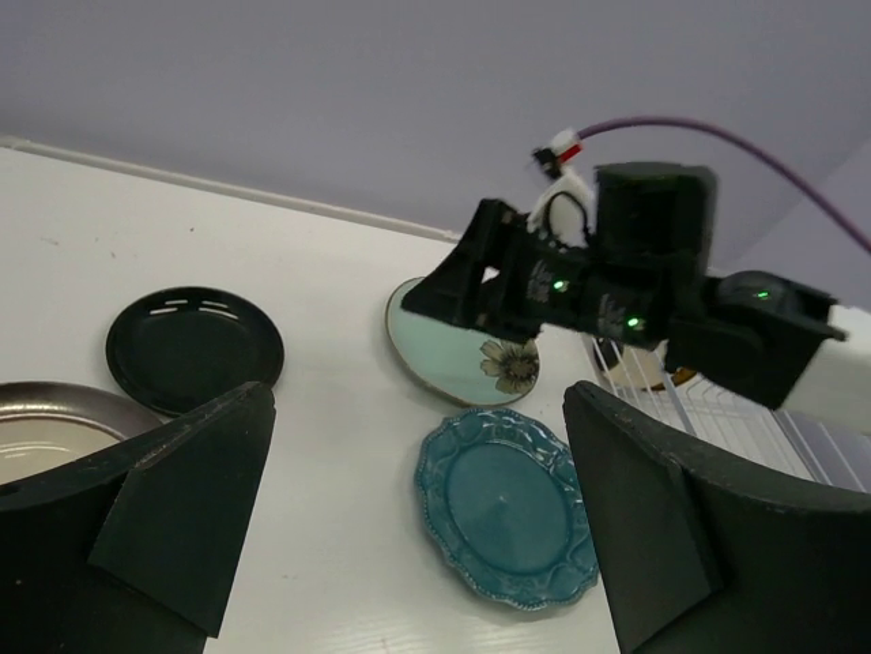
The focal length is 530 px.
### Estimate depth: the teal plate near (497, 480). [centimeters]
53

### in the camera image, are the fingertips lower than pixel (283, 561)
no

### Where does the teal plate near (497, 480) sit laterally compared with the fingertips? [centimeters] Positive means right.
+6

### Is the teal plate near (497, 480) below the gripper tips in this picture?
yes

